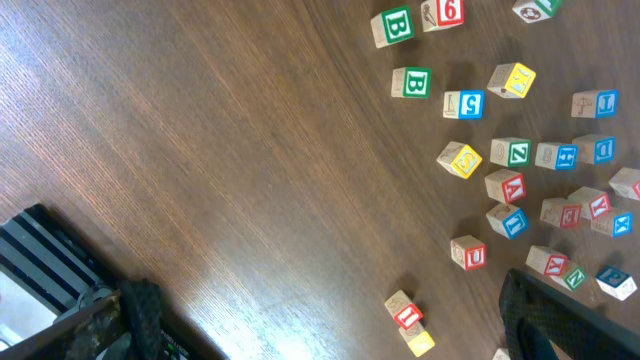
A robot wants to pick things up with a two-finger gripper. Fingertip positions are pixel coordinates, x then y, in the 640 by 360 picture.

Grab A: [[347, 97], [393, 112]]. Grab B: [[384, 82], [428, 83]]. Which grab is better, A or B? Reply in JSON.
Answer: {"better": "B", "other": "misses"}

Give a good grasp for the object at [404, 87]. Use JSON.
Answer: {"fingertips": [[382, 99], [430, 64]]}

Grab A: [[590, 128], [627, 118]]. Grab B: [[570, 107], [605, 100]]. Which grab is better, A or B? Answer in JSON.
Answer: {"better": "B", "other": "misses"}

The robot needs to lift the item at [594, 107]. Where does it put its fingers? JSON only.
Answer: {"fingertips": [[587, 128], [592, 77]]}

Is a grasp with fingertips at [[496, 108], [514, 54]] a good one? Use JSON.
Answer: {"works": true}

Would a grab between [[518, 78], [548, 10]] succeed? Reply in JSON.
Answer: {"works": false, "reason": "finger_hits_object"}

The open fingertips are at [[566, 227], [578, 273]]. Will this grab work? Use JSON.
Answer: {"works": false, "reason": "slips"}

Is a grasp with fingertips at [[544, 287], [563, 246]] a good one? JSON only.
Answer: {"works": true}

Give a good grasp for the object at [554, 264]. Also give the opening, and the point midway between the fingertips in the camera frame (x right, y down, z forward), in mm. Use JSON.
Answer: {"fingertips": [[540, 279], [560, 249]], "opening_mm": 53, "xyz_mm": [333, 121, 467]}

